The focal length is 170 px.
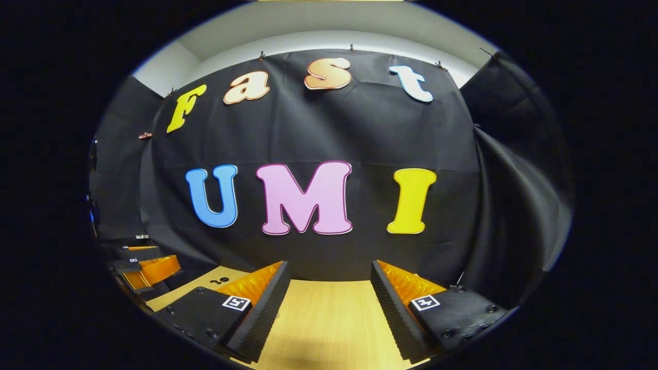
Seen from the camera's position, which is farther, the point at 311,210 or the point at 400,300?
the point at 311,210

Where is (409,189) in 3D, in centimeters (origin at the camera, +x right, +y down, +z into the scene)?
(30.7, -0.1, 58.0)

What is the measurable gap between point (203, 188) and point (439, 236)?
108.1 cm

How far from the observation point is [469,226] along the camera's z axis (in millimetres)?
573

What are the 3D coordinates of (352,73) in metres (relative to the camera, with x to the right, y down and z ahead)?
(0.101, -0.588, 0.558)

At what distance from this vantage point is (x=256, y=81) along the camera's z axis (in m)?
0.58

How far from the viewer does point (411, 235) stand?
2.015 ft

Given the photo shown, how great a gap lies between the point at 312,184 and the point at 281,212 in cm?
17.3

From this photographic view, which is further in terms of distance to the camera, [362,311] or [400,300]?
[362,311]

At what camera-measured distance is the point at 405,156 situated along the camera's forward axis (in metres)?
0.58

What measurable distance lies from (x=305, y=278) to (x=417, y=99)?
1094 mm

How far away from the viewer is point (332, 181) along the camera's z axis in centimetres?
59.5

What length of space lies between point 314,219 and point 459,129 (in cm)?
81.5

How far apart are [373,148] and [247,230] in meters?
0.65

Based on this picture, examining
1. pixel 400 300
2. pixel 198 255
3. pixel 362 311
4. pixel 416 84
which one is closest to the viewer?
pixel 400 300

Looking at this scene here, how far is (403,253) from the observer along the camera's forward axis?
63.2 cm

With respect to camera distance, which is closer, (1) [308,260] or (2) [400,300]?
(2) [400,300]

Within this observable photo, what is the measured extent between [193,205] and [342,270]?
30.66 inches

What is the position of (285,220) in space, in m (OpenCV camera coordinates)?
(-0.172, 0.138, 0.617)

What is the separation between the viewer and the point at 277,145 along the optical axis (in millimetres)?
592

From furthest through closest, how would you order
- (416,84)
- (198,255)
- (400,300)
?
(198,255)
(416,84)
(400,300)

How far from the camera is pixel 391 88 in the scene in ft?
1.84

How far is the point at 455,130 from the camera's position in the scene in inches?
21.73
